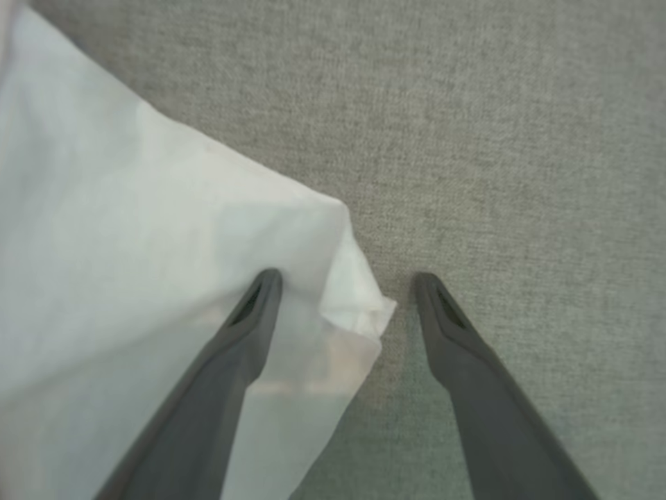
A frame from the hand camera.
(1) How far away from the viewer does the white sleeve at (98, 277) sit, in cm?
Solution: about 8.8 centimetres
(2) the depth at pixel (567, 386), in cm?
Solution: about 10.9 centimetres
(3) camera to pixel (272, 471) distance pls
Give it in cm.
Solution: about 9.7 centimetres
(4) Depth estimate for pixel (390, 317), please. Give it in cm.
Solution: about 9.7 centimetres
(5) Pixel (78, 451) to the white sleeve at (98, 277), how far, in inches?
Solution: about 2.0 inches
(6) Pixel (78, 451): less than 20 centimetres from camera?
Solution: yes
